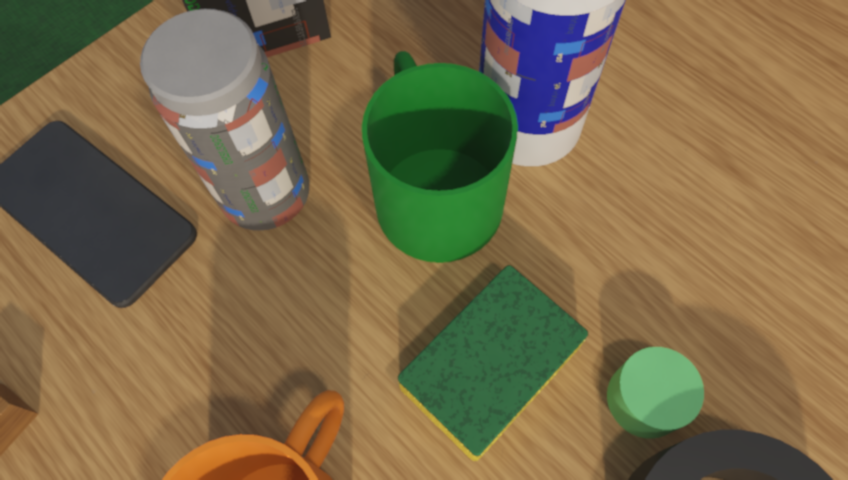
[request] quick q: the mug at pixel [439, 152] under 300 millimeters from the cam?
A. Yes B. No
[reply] B.
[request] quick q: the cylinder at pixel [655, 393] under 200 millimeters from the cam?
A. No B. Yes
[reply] A.
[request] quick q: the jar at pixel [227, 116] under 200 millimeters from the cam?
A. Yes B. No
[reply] B.
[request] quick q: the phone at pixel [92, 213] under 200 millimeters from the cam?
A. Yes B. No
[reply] B.
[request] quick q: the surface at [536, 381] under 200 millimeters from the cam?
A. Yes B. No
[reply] B.
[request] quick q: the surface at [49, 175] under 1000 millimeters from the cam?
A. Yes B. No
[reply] A.
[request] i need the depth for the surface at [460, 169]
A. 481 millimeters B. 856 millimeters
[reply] A.
